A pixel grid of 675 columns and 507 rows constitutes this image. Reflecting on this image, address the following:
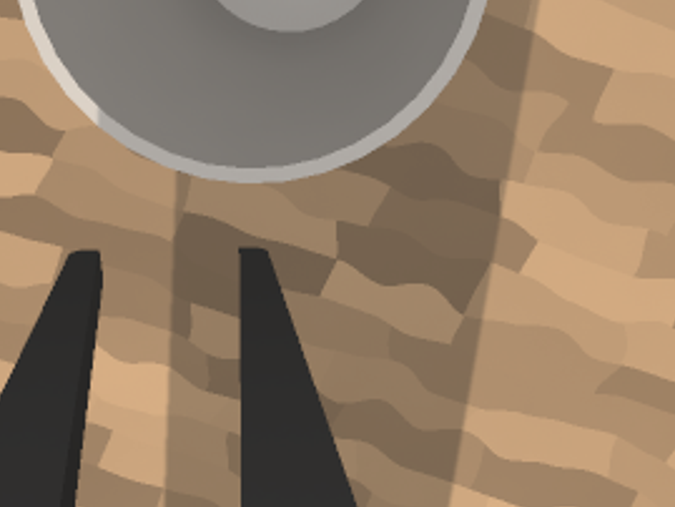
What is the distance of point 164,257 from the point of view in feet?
1.056

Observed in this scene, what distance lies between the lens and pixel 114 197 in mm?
316

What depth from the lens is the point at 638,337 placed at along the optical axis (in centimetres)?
32.6

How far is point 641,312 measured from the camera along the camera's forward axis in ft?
1.061

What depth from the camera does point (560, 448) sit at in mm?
339

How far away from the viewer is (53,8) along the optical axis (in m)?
0.193
